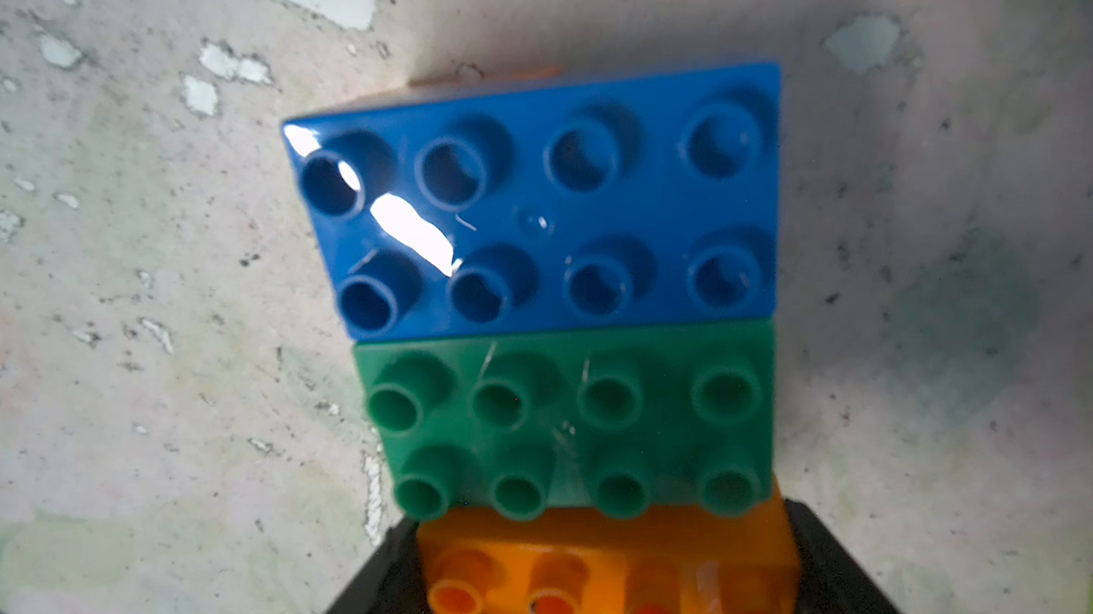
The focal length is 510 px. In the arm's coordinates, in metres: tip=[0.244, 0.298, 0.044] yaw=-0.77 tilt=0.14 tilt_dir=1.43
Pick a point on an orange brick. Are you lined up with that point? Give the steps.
Orange brick: pixel (605, 591)
Going straight down, the gripper lands at: (595, 526)
Error right in the image ≈ 0.002 m
Error up in the image ≈ 0.001 m
Image right, in the arm's axes = (cos(yaw), sin(yaw)) = (cos(-0.77), sin(-0.77)) = (0.718, -0.696)
Image up, in the arm's axes = (-sin(yaw), cos(yaw)) = (0.696, 0.718)
Move = error right × image right + error up × image up = 0.002 × (0.718, -0.696) + 0.001 × (0.696, 0.718) = (0.002, -0.001) m
Target = tip + move = (0.244, 0.298) + (0.002, -0.001) = (0.246, 0.297) m
Distance to move = √(0.002² + (-0.001)²) = 0.002 m
Lined up (within 0.02 m)? 0.002 < 0.02, so yes
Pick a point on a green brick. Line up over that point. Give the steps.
Green brick: pixel (565, 420)
Going straight down, the gripper lands at: (595, 526)
Error right in the image ≈ -0.004 m
Error up in the image ≈ 0.030 m
Image right, in the arm's axes = (cos(yaw), sin(yaw)) = (cos(-0.77), sin(-0.77)) = (0.718, -0.696)
Image up, in the arm's axes = (-sin(yaw), cos(yaw)) = (0.696, 0.718)
Move = error right × image right + error up × image up = -0.004 × (0.718, -0.696) + 0.030 × (0.696, 0.718) = (0.018, 0.024) m
Target = tip + move = (0.244, 0.298) + (0.018, 0.024) = (0.262, 0.322) m
Distance to move = √(0.018² + 0.024²) = 0.030 m
Lined up to begin with (within 0.02 m)? 0.030 ≥ 0.02, so no
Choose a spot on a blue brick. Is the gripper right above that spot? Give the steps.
Blue brick: pixel (535, 203)
Going straight down, the gripper lands at: (595, 526)
Error right in the image ≈ -0.008 m
Error up in the image ≈ 0.062 m
Image right, in the arm's axes = (cos(yaw), sin(yaw)) = (cos(-0.77), sin(-0.77)) = (0.718, -0.696)
Image up, in the arm's axes = (-sin(yaw), cos(yaw)) = (0.696, 0.718)
Move = error right × image right + error up × image up = -0.008 × (0.718, -0.696) + 0.062 × (0.696, 0.718) = (0.037, 0.050) m
Target = tip + move = (0.244, 0.298) + (0.037, 0.050) = (0.281, 0.348) m
Distance to move = √(0.037² + 0.050²) = 0.062 m
Lined up (within 0.02 m)? 0.062 ≥ 0.02, so no
